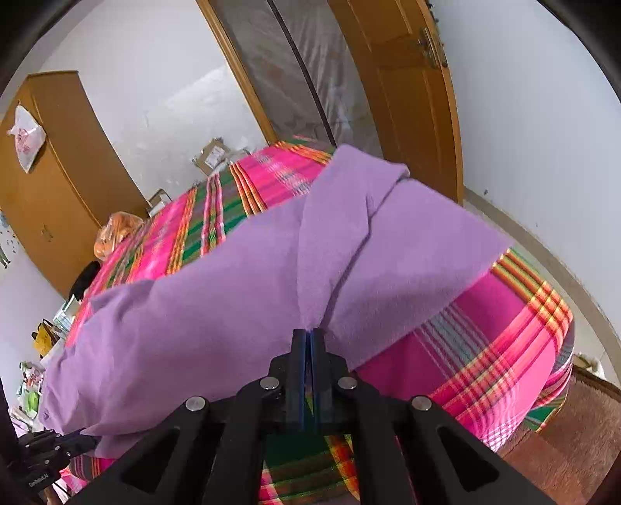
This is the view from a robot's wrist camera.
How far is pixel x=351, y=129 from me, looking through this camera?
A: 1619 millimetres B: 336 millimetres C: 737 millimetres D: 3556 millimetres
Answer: A
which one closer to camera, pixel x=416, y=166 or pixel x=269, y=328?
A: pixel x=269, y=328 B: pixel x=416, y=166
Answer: A
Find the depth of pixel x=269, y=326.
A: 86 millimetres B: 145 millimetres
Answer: B
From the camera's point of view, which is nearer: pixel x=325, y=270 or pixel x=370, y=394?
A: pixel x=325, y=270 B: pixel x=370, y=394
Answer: B
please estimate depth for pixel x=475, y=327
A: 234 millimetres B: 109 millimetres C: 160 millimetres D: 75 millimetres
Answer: B
